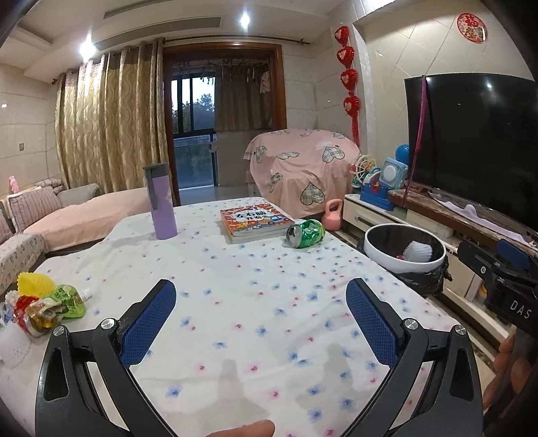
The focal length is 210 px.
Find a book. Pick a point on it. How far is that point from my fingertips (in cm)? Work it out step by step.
Where the fingertips would meet: at (258, 274), depth ≈ 13.1 cm
Book: at (262, 220), depth ≈ 53.6 cm
Ahead = object depth - fingertip depth = 53.6 - 13.1 = 40.5 cm
Right of the fingertips ≈ 1.0 cm
Down from the fingertips ≈ -3.5 cm
Straight-line distance = sqrt(ahead^2 + right^2 + down^2) = sqrt(40.5^2 + 1.0^2 + (-3.5)^2) = 40.7 cm
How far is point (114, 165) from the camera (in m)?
1.93
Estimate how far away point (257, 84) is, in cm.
278.1
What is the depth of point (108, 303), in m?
0.27
